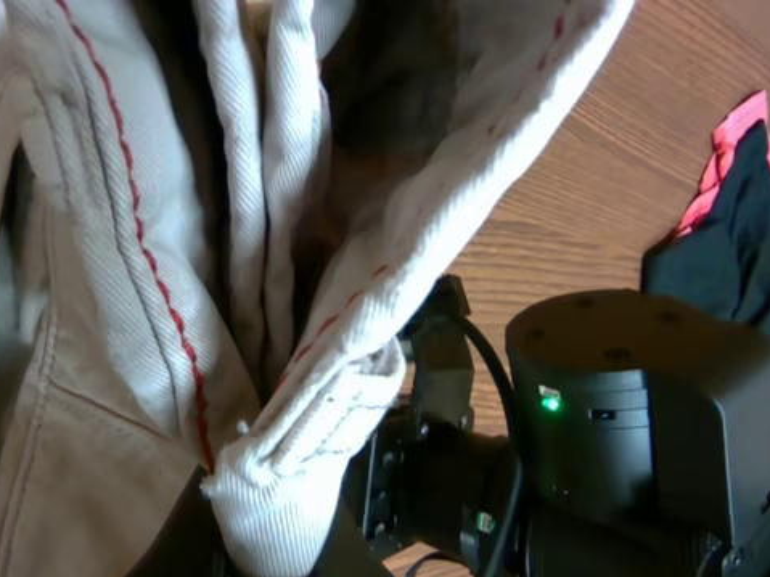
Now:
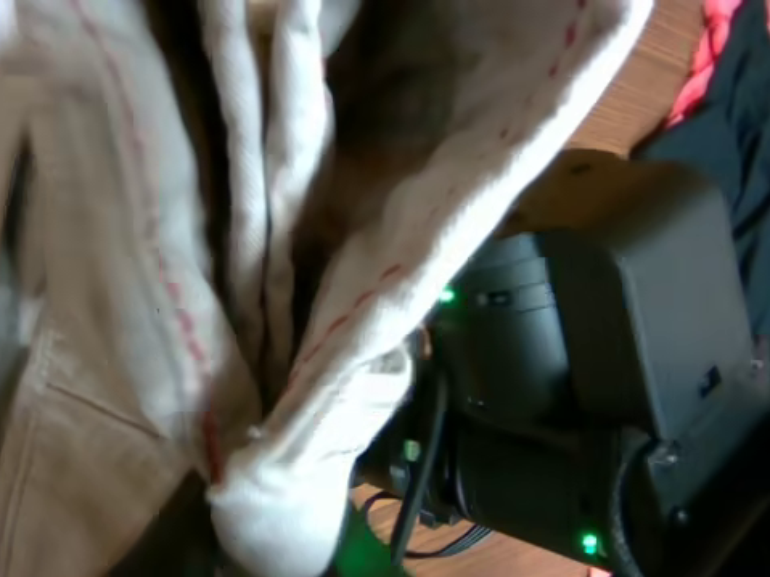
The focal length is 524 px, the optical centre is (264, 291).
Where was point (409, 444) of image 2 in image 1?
[481, 515]
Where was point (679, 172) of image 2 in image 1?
[749, 338]
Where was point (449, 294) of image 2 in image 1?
[554, 403]
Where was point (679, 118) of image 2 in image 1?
[687, 230]
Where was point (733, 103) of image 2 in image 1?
[735, 221]
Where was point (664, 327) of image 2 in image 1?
[736, 457]
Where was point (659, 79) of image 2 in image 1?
[670, 194]
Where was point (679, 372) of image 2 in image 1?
[742, 493]
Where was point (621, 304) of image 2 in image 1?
[705, 437]
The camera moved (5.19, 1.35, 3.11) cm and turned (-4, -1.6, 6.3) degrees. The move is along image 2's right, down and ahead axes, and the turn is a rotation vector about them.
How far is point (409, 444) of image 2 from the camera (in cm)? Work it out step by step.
In image 1: (481, 515)
Lens distortion: small
With the camera's turn undone = (481, 515) rotated by (4, 1.6, -6.3) degrees = (514, 450)
Parallax in x = 514 − 409 = 105 px
Pixels from centre = 514 − 264 = 250 px
Depth = (focal length × move right − pixels from centre × move ahead) ÷ parallax = (524 × 5.19 − 250 × 3.11) ÷ 105 = (2719.56 − 777.5) ÷ 105 = 1942.06 ÷ 105 = 18.5 cm
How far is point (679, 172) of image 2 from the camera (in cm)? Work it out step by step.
In image 1: (749, 338)
Lens distortion: too large to triangulate
Depth ≈ 11.1 cm
